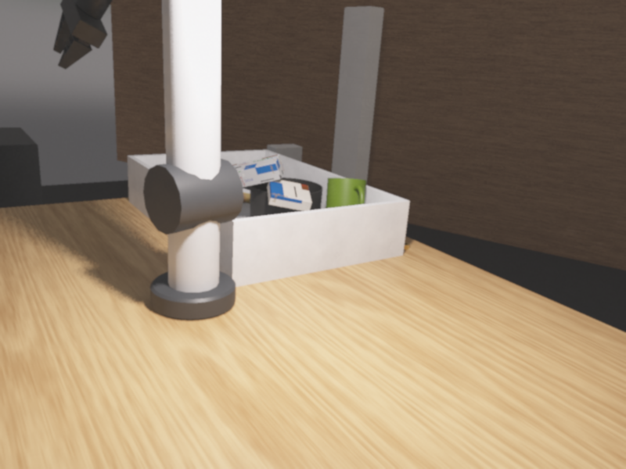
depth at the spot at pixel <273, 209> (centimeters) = 123.8
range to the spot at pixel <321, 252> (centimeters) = 106.1
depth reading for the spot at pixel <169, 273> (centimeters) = 86.8
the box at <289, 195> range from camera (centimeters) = 115.9
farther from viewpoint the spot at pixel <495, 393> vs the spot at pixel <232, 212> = spot at pixel <232, 212>
